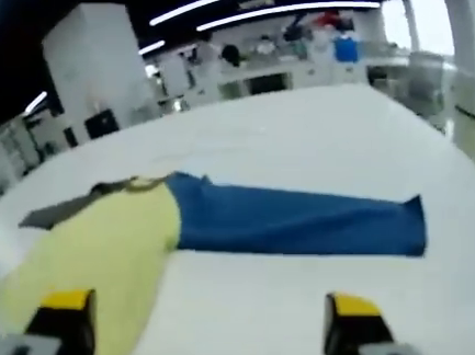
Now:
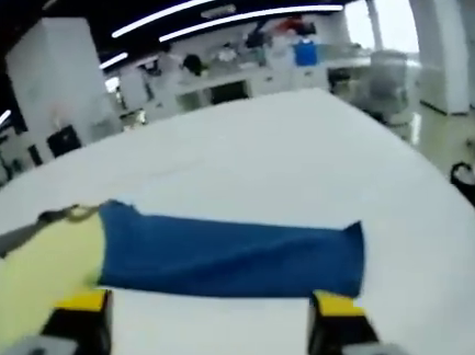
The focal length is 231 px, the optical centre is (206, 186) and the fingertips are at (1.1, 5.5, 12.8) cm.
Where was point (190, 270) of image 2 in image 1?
[262, 234]
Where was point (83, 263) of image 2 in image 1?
[157, 229]
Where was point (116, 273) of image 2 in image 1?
[194, 237]
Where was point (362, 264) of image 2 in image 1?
[424, 233]
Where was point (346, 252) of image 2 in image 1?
[407, 222]
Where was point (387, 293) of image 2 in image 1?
[443, 264]
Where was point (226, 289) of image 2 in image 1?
[299, 250]
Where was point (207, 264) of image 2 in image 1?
[278, 229]
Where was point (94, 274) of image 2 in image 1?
[174, 239]
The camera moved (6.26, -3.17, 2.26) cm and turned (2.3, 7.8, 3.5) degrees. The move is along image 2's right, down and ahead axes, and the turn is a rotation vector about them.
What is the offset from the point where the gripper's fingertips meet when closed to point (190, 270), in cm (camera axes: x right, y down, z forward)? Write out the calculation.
Match in image 1: (262, 234)
Lens distortion: too large to triangulate
Depth ≈ 23.7 cm
Right of the camera ≈ -1.7 cm
Down from the camera ≈ 9.0 cm
Offset = (right, down, depth) - fingertips = (-1.7, 9.0, 23.7) - (1.1, 5.5, 12.8) = (-2.8, 3.5, 10.9) cm
If I closed now, would that point be between the fingertips? no
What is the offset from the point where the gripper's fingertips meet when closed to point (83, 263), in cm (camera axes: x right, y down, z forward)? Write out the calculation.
Match in image 1: (157, 229)
Lens distortion: too large to triangulate
Depth ≈ 29.4 cm
Right of the camera ≈ -18.1 cm
Down from the camera ≈ 11.4 cm
Offset = (right, down, depth) - fingertips = (-18.1, 11.4, 29.4) - (1.1, 5.5, 12.8) = (-19.2, 5.9, 16.6) cm
If I closed now, would that point be between the fingertips? no
